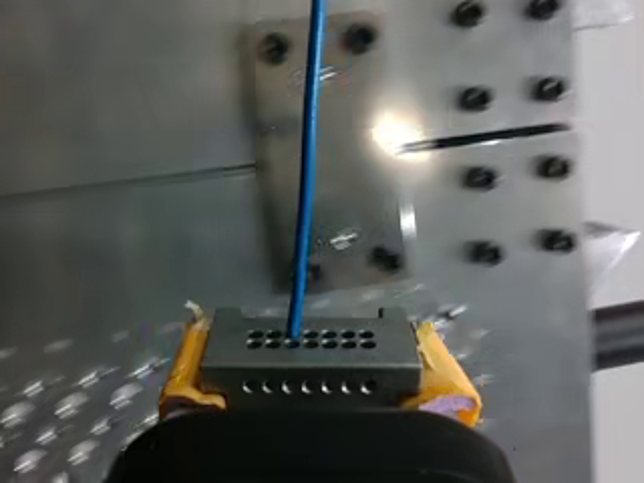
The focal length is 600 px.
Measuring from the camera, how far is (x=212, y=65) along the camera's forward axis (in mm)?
211

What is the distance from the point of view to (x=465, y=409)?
0.113 m

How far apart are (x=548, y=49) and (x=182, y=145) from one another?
140mm

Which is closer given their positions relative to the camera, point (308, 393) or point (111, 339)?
point (308, 393)

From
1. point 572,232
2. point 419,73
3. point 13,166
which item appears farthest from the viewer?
point 572,232

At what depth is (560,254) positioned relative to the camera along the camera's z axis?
0.249 meters

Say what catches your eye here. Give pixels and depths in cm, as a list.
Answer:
- connector (312, 361): 11.1 cm

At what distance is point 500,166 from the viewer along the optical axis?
23.7 centimetres

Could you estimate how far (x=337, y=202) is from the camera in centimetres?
22.3

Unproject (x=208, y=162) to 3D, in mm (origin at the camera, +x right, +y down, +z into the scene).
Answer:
(-41, -28, 216)

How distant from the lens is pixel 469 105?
0.757 feet

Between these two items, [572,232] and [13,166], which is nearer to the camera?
[13,166]

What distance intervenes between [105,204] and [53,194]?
1.8 centimetres

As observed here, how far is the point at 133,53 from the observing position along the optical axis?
0.205 m

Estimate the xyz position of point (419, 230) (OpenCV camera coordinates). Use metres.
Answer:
(0.037, -0.004, 0.235)

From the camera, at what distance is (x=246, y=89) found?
21.4 cm

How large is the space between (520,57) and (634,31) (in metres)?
0.074

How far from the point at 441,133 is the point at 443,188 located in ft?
0.067
